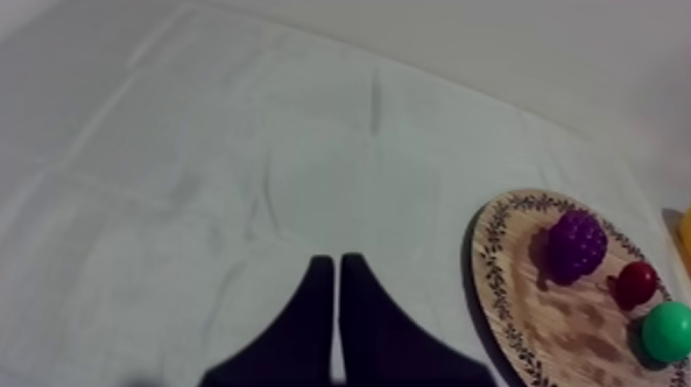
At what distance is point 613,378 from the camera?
1.077 ft

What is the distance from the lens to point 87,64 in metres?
0.452

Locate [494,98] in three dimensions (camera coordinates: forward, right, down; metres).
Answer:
(0.679, 0.238, -0.150)

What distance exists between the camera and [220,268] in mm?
329

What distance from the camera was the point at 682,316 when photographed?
33.1 centimetres

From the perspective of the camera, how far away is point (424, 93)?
61.4 cm

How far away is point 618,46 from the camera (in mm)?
596

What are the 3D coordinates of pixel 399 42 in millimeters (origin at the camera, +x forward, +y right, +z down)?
(648, 81, -226)

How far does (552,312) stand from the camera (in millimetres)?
370

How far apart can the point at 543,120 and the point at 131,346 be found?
2.200 feet

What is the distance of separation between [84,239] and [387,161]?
1.010 feet

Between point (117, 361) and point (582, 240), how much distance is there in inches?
15.52

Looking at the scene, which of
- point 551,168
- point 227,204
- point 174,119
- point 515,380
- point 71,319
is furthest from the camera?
point 551,168

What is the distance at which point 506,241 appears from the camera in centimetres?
42.1

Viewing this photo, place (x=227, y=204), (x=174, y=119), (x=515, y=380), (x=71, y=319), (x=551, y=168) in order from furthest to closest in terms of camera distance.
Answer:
(x=551, y=168)
(x=174, y=119)
(x=227, y=204)
(x=515, y=380)
(x=71, y=319)

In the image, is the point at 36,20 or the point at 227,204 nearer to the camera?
the point at 227,204

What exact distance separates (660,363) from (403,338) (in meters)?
0.431

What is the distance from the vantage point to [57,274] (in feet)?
0.926

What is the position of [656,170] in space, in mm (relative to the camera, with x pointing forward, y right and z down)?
(726, 608, -42)

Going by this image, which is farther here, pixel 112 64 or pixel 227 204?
pixel 112 64

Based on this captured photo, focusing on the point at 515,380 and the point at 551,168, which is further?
the point at 551,168

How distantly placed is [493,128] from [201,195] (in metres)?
0.417

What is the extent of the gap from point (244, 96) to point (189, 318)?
0.276 metres
